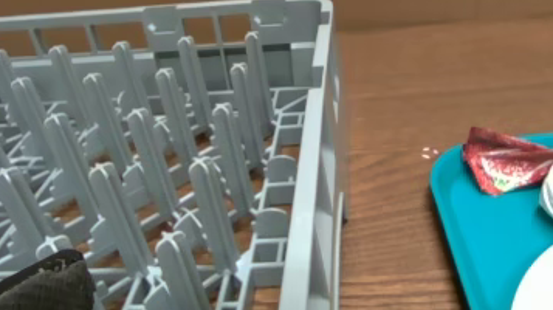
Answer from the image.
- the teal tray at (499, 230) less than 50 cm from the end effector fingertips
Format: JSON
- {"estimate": true}
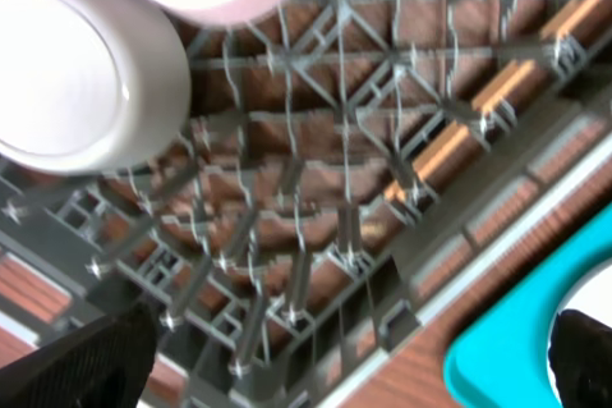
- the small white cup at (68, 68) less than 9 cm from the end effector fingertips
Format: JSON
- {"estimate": false}
